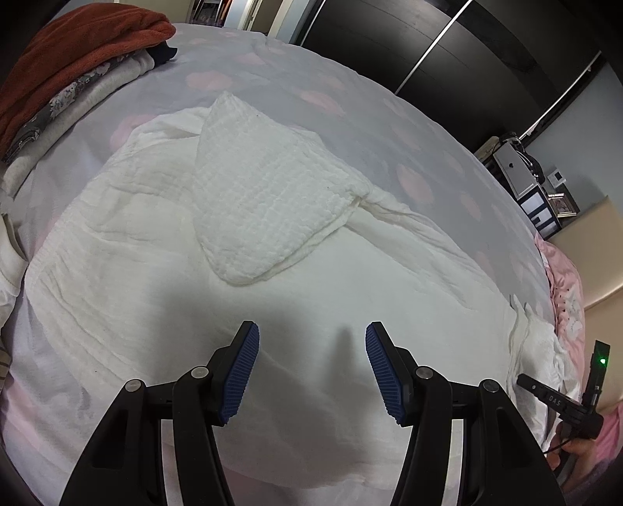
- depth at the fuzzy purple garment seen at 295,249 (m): not in the image
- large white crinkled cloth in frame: yes
